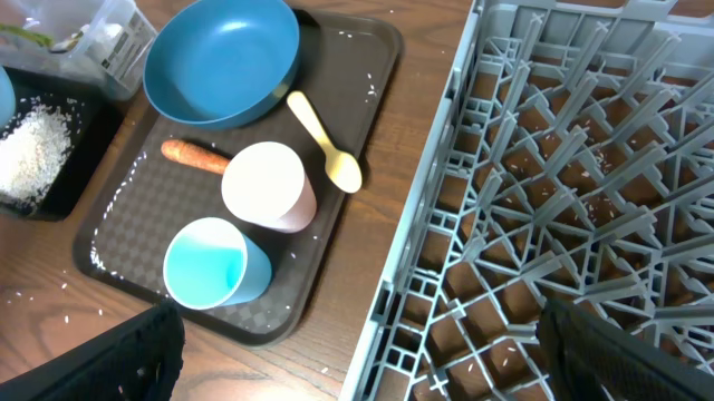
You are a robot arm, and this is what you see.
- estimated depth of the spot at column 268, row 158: 34cm
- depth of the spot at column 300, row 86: 46cm
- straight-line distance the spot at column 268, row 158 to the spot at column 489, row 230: 22cm
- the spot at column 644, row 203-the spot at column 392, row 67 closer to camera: the spot at column 644, row 203
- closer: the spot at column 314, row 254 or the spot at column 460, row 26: the spot at column 314, row 254
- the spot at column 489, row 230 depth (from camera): 35cm
